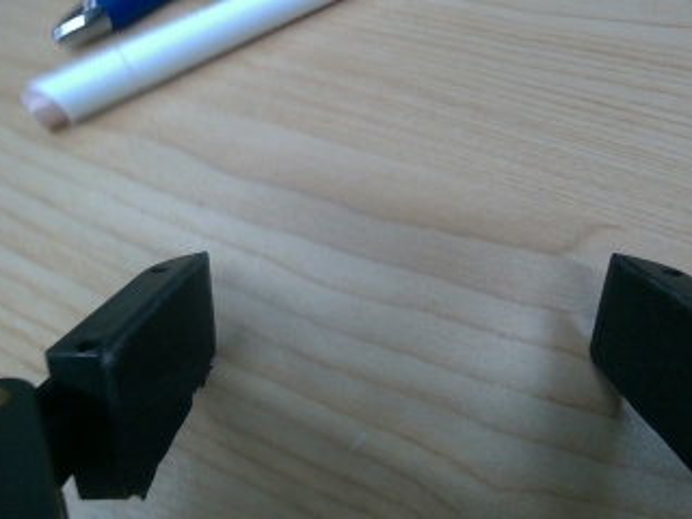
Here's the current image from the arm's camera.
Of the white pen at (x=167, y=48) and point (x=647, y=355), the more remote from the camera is the white pen at (x=167, y=48).
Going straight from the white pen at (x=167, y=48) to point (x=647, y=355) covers 13.9 cm.
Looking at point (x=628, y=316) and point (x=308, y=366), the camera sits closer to point (x=628, y=316).
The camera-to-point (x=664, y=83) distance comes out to 13.4 cm.
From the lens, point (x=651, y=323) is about 7.4 cm away.
